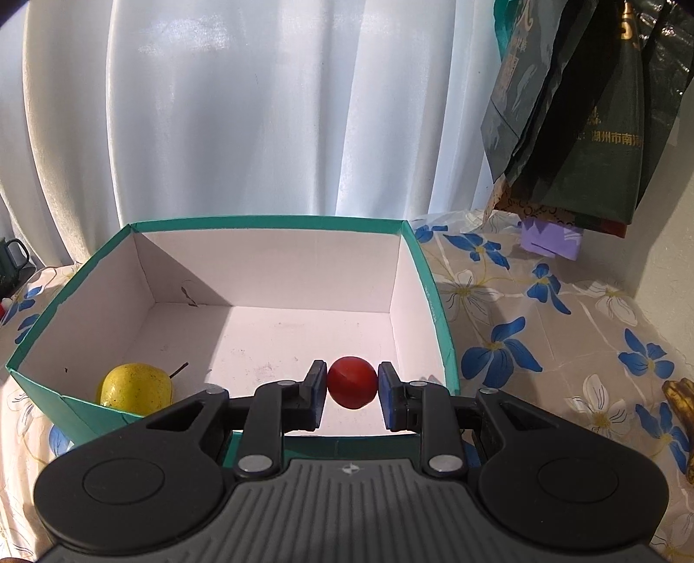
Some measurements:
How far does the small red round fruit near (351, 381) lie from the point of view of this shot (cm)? 11.8 centimeters
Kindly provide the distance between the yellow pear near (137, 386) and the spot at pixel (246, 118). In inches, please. 13.9 inches
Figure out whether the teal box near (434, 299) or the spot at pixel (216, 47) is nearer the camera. the teal box near (434, 299)
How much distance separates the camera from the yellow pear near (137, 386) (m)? 0.188 meters
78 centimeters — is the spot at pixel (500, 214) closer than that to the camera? yes
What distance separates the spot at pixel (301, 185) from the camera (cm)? 46.0 centimeters
